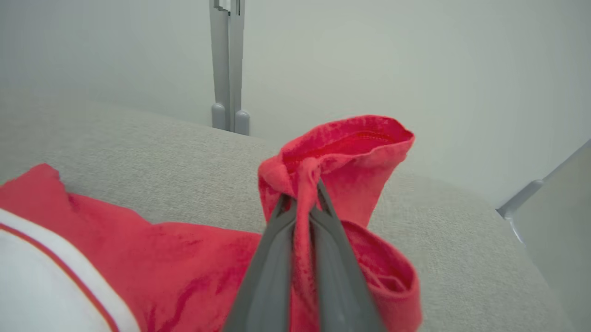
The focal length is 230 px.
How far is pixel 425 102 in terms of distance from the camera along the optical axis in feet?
1.85

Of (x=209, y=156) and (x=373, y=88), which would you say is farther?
(x=373, y=88)

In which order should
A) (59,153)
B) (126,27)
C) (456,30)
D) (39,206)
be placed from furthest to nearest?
(126,27), (456,30), (59,153), (39,206)

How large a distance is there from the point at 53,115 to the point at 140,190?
21.6 cm

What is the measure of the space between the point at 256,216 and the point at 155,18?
556mm

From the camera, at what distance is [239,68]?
0.56 metres

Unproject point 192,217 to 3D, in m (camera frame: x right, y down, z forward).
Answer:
(-0.100, 0.050, 0.220)

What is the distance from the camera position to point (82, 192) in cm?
21.6

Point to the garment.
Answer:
[341, 152]

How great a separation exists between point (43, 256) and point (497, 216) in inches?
21.05

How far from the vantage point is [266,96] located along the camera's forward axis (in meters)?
0.59

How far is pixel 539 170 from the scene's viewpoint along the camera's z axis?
663mm

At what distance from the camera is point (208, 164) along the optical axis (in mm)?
283

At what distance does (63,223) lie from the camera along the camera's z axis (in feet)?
0.53

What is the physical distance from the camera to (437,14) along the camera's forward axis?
445 millimetres

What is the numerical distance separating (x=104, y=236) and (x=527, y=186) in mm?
1037

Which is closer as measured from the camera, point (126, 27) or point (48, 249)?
point (48, 249)

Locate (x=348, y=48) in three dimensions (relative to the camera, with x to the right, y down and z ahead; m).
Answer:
(0.119, -0.262, 0.503)
